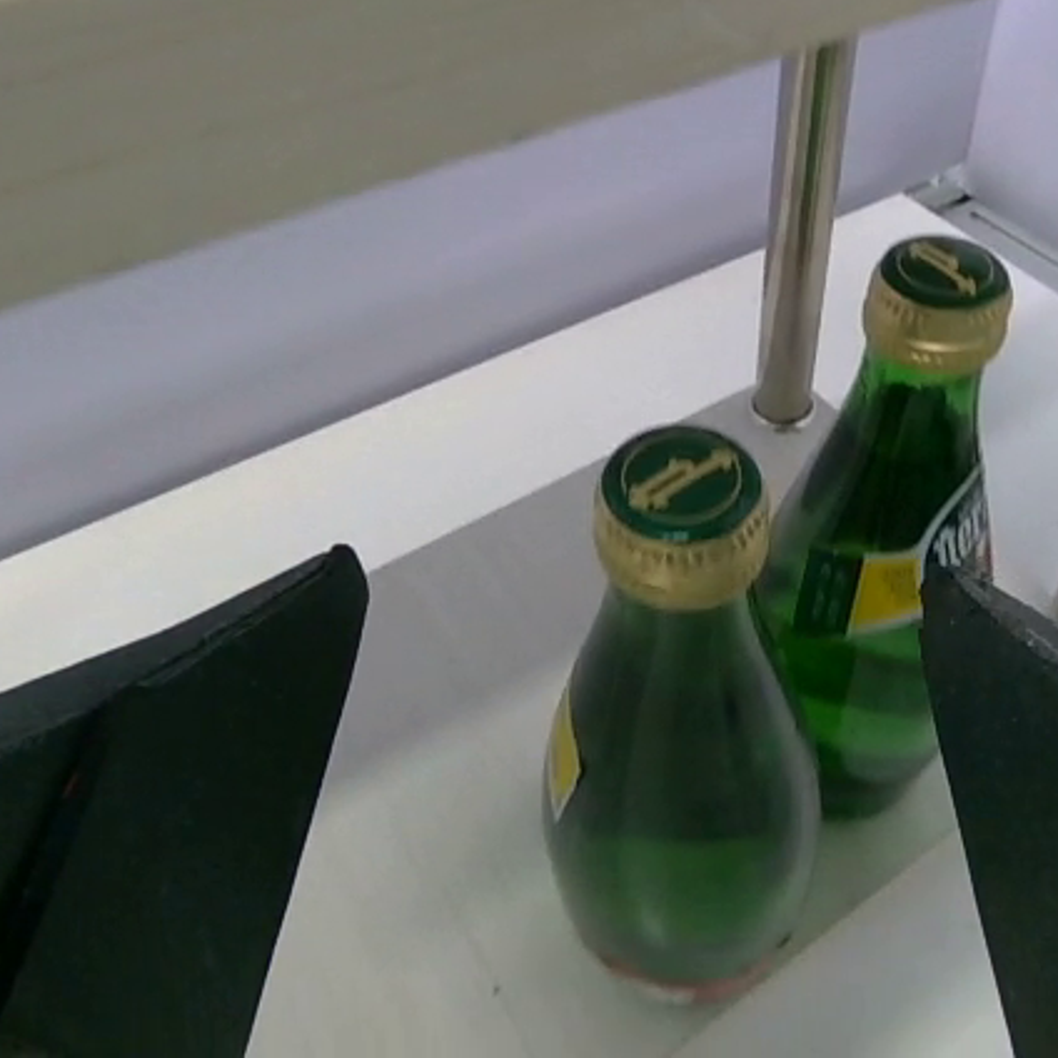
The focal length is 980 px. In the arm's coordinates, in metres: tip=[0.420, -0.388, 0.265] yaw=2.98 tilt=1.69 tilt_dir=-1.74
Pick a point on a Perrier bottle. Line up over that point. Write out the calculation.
Perrier bottle: at (677, 789)
Where the gripper would land: (638, 588)
Error right in the picture ≈ 0.007 m
Error up in the picture ≈ -0.005 m
Picture right, in the arm's axes = (cos(yaw), sin(yaw)) = (cos(2.98), sin(2.98)) = (-0.987, 0.161)
Picture up, in the arm's axes = (-sin(yaw), cos(yaw)) = (-0.161, -0.987)
Move = error right * picture right + error up * picture up = 0.007 * (-0.987, 0.161) + (-0.005) * (-0.161, -0.987) = (-0.006, 0.006) m
Goal = tip + move = (0.420, -0.388) + (-0.006, 0.006) = (0.414, -0.382) m
Length of the move = sqrt((-0.006)^2 + 0.006^2) = 0.008 m
Lined up to begin with (within 0.02 m)? 0.008 < 0.02, so yes
